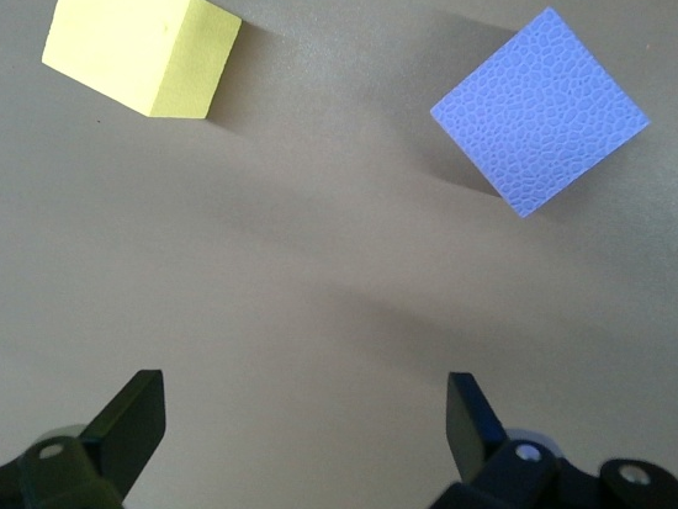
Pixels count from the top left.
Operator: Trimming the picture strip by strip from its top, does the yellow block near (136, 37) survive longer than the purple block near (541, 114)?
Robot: No.
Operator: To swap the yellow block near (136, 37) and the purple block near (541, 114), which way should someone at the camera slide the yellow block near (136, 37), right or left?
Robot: Right.
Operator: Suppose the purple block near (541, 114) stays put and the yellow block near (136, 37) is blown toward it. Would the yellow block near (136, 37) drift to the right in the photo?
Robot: Yes.
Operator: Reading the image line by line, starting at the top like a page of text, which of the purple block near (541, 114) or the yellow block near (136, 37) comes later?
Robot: The purple block.
